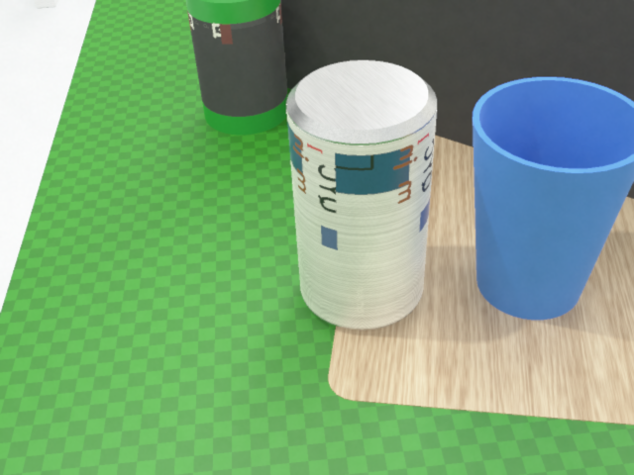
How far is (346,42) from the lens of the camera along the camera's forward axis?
1.696 ft

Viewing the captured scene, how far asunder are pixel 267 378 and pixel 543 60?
24.3 centimetres

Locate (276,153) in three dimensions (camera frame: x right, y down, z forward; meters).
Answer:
(-0.027, -0.056, 0.511)

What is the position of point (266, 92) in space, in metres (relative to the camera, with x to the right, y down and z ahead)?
(-0.034, -0.098, 0.514)

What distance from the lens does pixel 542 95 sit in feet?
1.23

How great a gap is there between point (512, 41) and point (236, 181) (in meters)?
0.19

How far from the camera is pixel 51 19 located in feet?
8.42

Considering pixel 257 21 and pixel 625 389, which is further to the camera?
pixel 257 21

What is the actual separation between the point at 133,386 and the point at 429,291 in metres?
0.16

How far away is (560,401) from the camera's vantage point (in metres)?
0.35

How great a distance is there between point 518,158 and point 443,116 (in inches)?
7.47

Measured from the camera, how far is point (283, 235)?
44.9 centimetres

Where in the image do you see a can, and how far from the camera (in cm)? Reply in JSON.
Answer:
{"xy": [362, 190], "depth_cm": 32.5}

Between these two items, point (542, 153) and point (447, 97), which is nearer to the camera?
point (542, 153)

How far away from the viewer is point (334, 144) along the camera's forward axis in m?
0.31

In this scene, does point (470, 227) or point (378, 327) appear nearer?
point (378, 327)

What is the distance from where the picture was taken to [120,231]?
1.501ft

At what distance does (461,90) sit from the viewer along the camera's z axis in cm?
48.6
